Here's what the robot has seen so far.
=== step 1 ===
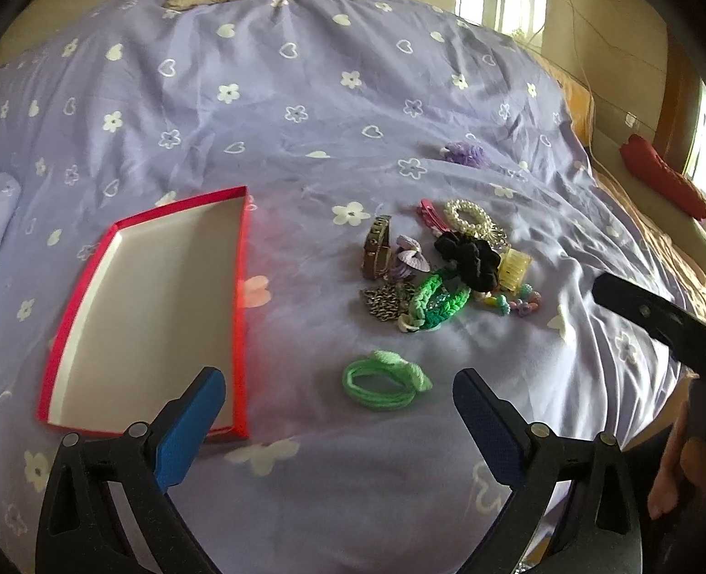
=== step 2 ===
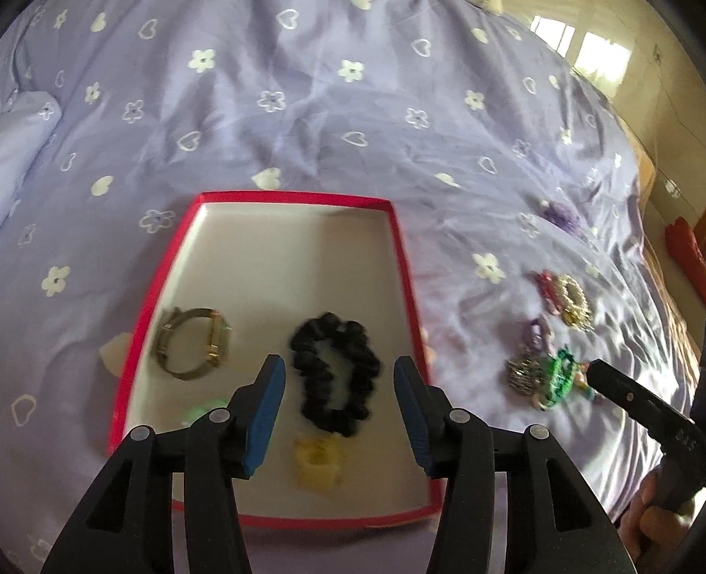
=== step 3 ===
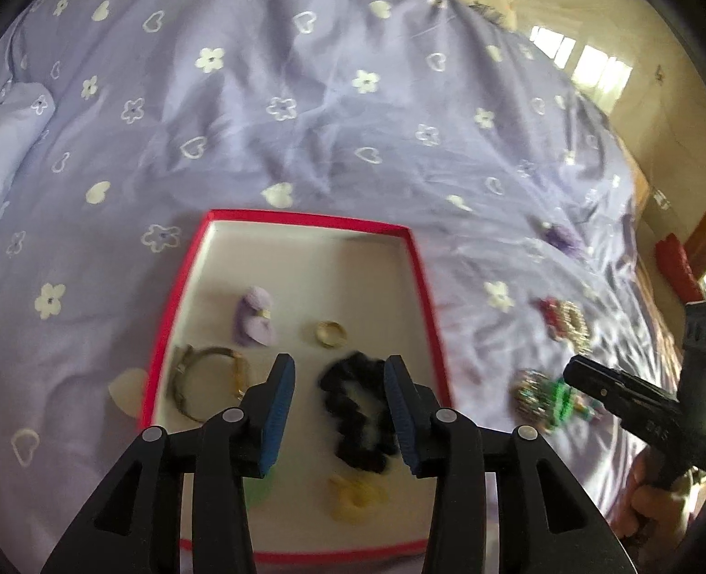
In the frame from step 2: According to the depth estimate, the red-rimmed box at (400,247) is 254 millimeters from the camera.
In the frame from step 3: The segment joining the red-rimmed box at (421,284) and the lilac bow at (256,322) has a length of 147 millimeters.
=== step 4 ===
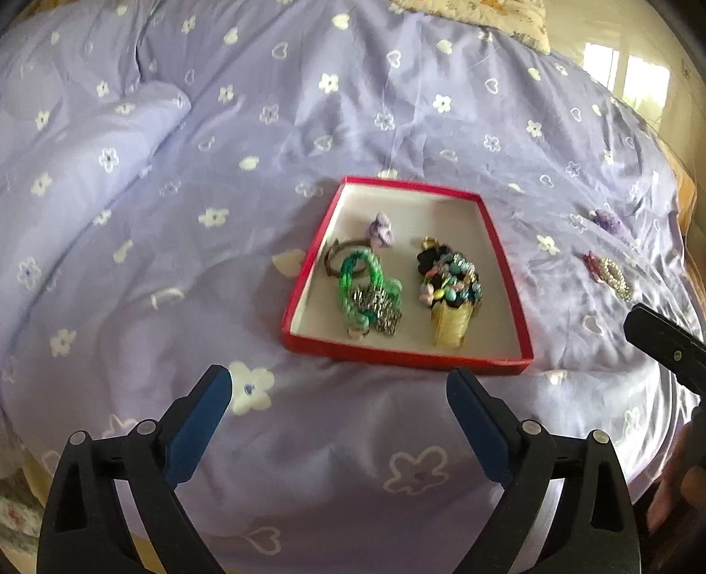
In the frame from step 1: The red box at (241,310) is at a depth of 202 millimeters.
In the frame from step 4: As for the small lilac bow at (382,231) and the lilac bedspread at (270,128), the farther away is the lilac bedspread.
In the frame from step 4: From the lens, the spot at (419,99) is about 481 millimeters away.
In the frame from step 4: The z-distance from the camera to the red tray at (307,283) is 268 millimeters.
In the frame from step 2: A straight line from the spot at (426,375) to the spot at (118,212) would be 363 millimeters long.
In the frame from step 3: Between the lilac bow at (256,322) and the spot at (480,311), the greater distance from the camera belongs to the spot at (480,311).
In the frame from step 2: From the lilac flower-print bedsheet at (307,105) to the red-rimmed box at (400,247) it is 298 millimeters.
